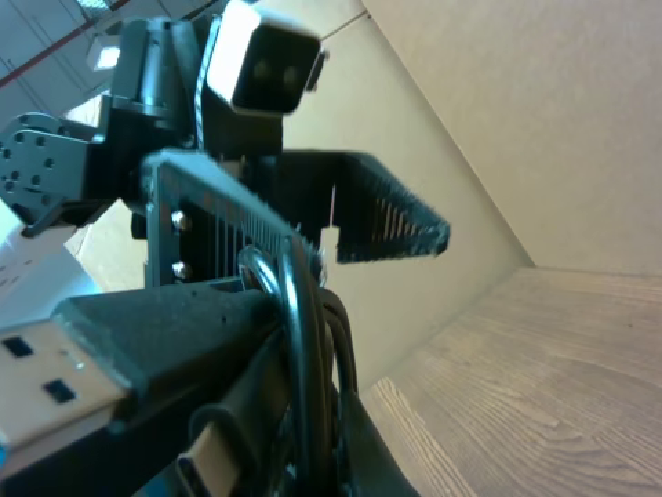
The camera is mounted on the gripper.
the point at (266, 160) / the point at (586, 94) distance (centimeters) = 47
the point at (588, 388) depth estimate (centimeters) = 52
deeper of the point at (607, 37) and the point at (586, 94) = point at (586, 94)
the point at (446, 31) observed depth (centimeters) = 69
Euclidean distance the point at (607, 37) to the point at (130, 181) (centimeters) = 48
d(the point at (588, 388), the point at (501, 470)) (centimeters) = 14
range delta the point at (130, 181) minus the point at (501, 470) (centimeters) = -20
